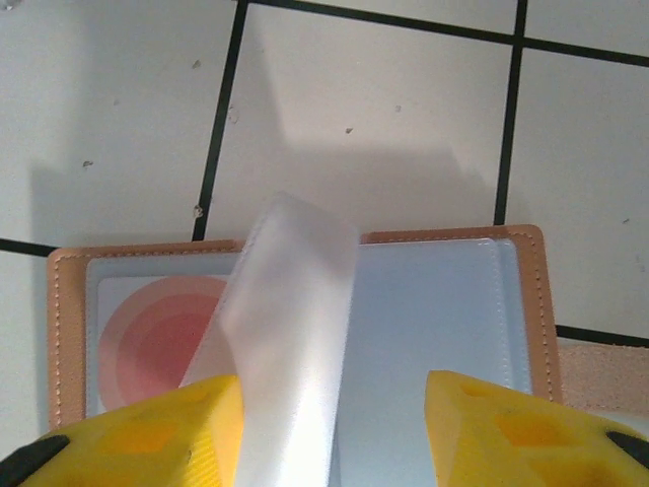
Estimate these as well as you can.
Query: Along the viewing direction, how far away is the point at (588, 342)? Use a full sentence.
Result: The distance from the camera to the point at (588, 342) is 13.3 cm.
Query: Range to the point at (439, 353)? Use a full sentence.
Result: The point at (439, 353) appears at a camera distance of 12.4 cm.
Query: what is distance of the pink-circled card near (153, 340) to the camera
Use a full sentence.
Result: The pink-circled card near (153, 340) appears at a camera distance of 12.4 cm.
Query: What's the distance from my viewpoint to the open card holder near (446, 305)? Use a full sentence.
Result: From where the picture was taken, the open card holder near (446, 305) is about 12.6 cm away.
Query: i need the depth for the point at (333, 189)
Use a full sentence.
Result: The image puts the point at (333, 189) at a depth of 13.6 cm.
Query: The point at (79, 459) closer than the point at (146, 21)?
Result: yep
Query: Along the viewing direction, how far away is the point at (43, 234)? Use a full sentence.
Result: The camera sees the point at (43, 234) at a depth of 13.2 cm.
